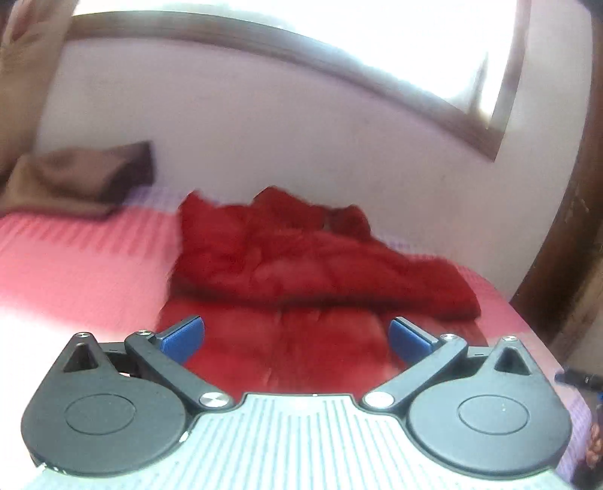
Q1. Please tell me the depth of the pale wall at [302, 151] as seen from the camera. Give it in cm. Round it. Just the number.
A1. 57

Q2. what depth is the pink checked bed at [75, 264] at
Give it in cm. Round it. Just the number.
A2. 27

Q3. Which has the lower depth value, pixel [77, 278] or the brown garment at [75, 181]?
A3. pixel [77, 278]

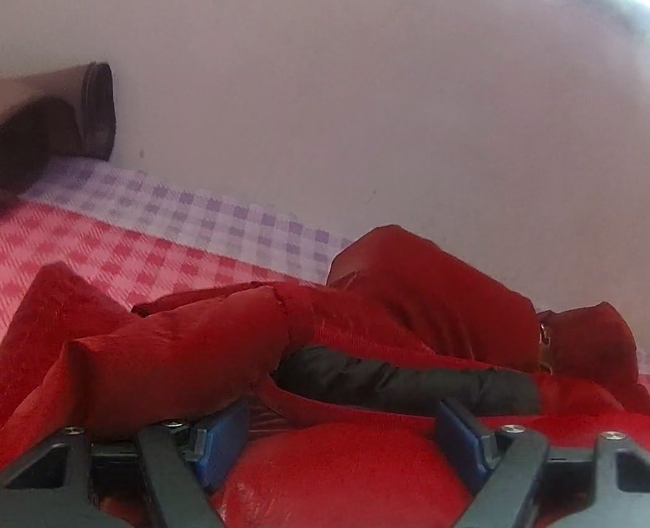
Q4. Please tell me the depth of the pale wall at [407, 103] as seen from the camera. Give it in cm. Round it. Just the number.
A4. 39

Q5. what depth is pixel [514, 18] at
Give it in cm. Round it. Just the number.
A5. 35

Q6. Which has the lower depth value, pixel [476, 169] or pixel [95, 279]?
A6. pixel [95, 279]

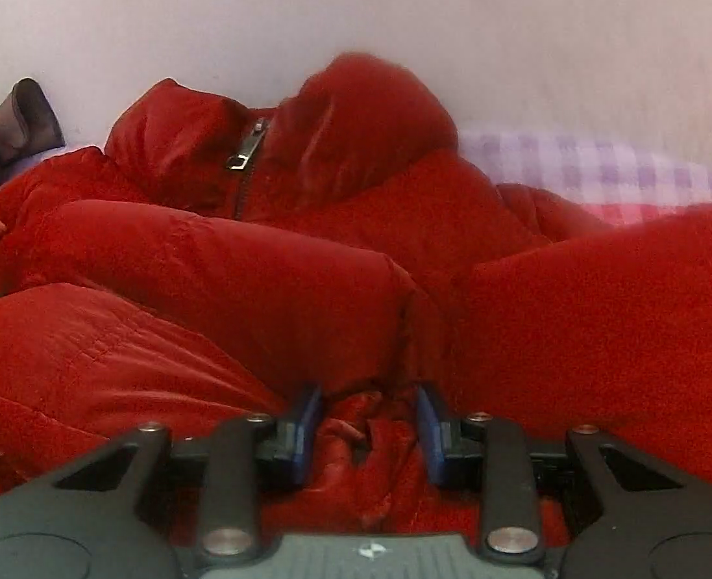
Q7. Please tell me the depth of pixel [73, 137] as seen from the camera. Give it in cm. Round it. Just the number.
A7. 44

Q8. what depth is pixel [298, 51] at
Give it in cm. Round it. Just the number.
A8. 29

Q9. Which has the lower depth value, pixel [688, 145] or the brown cloth at [19, 122]?
A9. pixel [688, 145]

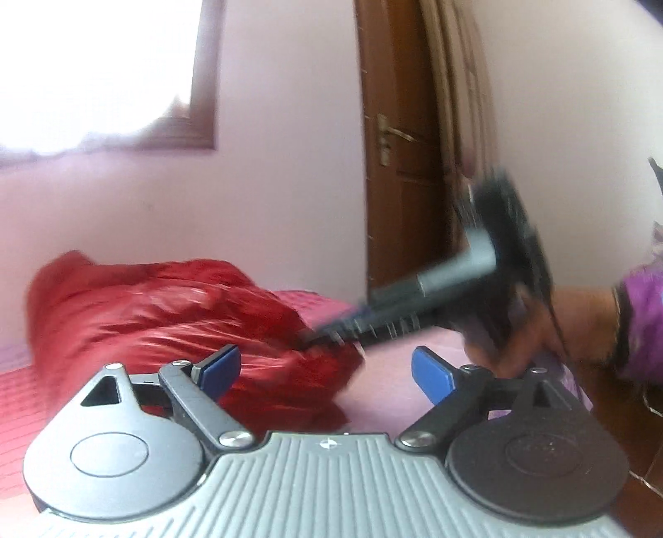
Q10. Please tell me the depth of the bed at [381, 397] as seen from the camera. Give it in cm. Round it. Just the number.
A10. 32

Q11. what depth is pixel [354, 169] at
Give it in cm. Round it. Just the number.
A11. 83

Q12. Which has the lower depth value, pixel [141, 194] or pixel [357, 123]?
A12. pixel [141, 194]

